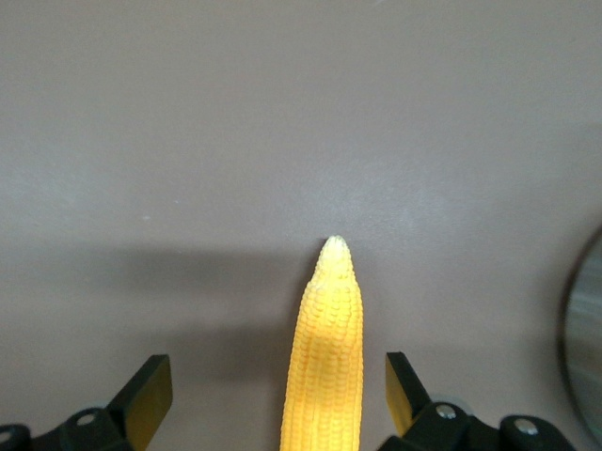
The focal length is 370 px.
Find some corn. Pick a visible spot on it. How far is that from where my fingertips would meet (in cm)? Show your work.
Where the fingertips would meet: at (279, 359), depth ≈ 16.4 cm
Corn: at (323, 403), depth ≈ 20.6 cm
Ahead = object depth − fingertip depth = 20.6 − 16.4 = 4.2 cm
Right of the fingertips ≈ 2.2 cm
Down from the fingertips ≈ 4.1 cm
Distance = √(ahead² + right² + down²) = √(4.2² + 2.2² + 4.1²) = 6.3 cm
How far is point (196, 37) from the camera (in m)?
0.252
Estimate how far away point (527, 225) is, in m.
0.251
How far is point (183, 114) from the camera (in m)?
0.250
